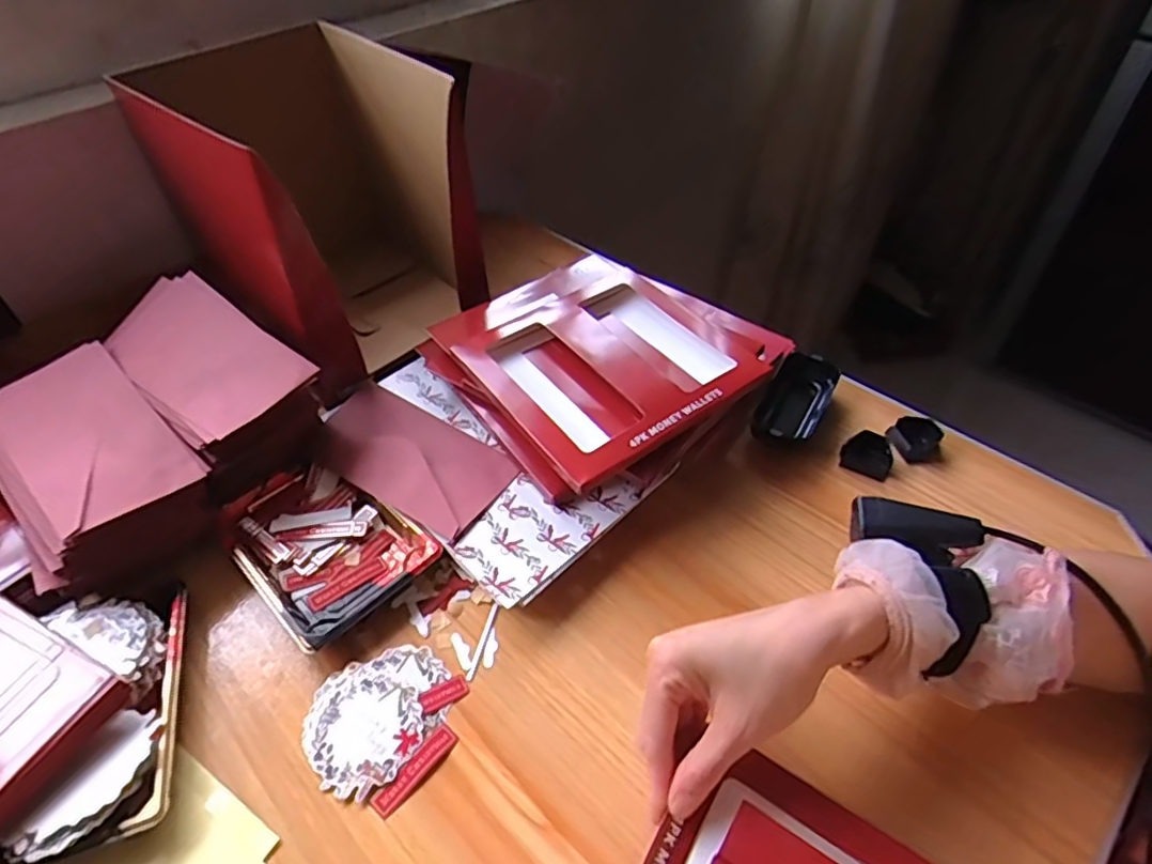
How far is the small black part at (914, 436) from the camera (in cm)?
55.7
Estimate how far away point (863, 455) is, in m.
0.535
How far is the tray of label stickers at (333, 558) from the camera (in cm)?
49.7
